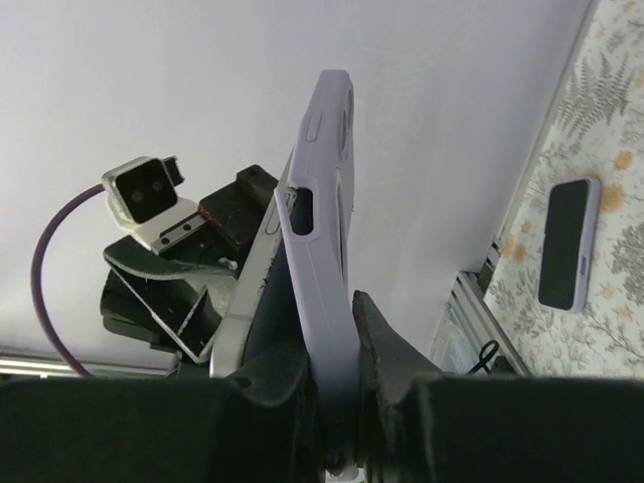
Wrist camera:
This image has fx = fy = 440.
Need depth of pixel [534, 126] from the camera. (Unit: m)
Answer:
0.648 m
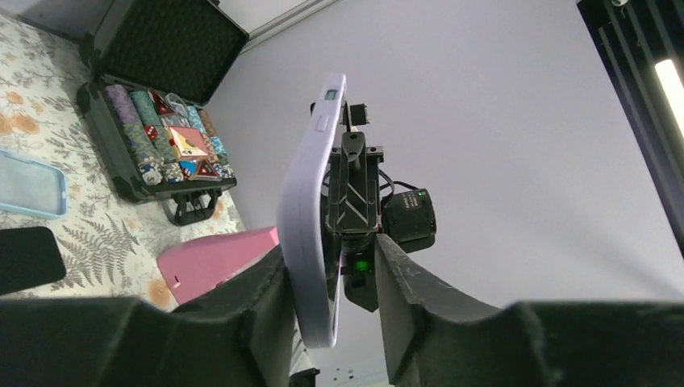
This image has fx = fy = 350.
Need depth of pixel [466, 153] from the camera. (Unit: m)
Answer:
0.837 m
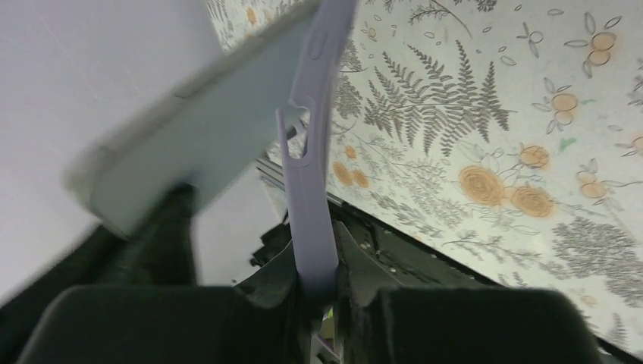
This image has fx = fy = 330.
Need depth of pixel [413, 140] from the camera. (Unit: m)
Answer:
0.310 m
